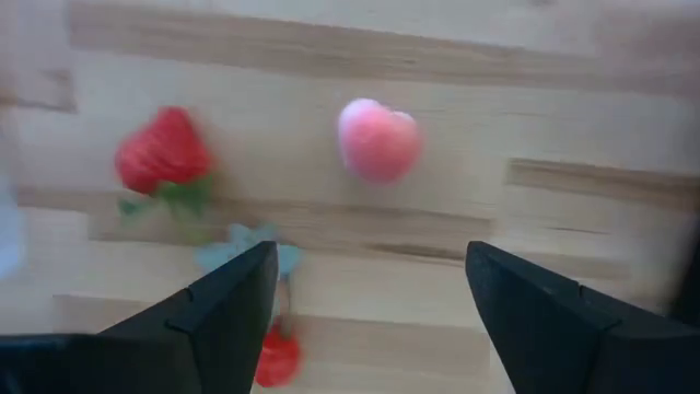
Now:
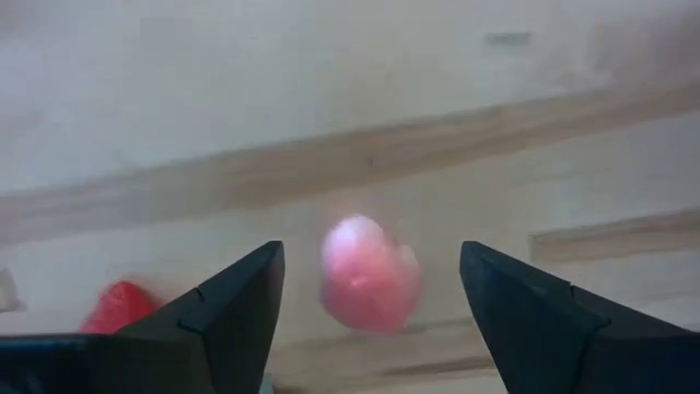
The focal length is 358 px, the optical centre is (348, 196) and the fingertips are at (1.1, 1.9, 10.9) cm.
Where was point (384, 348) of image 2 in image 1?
[375, 223]
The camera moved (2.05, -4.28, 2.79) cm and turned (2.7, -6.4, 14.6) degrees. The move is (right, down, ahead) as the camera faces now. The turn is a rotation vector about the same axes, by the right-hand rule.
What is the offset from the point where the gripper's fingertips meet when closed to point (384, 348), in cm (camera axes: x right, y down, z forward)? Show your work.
In image 1: (375, 223)
Lens distortion: small
With the camera's turn undone = (375, 223) rotated by (-2.7, 6.4, -14.6) degrees = (424, 227)
Shift in y = 227 − 348 = -121 px
Pixels from centre = 227 − 196 = 31 px
Depth = (focal length × move down − pixels from centre × move ahead) ÷ shift = (358 × (-4.28) − 31 × 2.79) ÷ (-121) = (-1532.24 − 86.49) ÷ (-121) = -1618.73 ÷ (-121) = 13.4 cm
Right of the camera = (x − centre x) × depth ÷ focal length = (384 − 348) × 13.4 ÷ 358 = 1.3 cm
Down from the camera = (y − centre y) × depth ÷ focal length = (348 − 196) × 13.4 ÷ 358 = 5.7 cm
Offset = (right, down, depth) − fingertips = (1.3, 5.7, 13.4) − (1.1, 1.9, 10.9) = (0.2, 3.8, 2.5) cm
Is that point where the fingertips would close? no
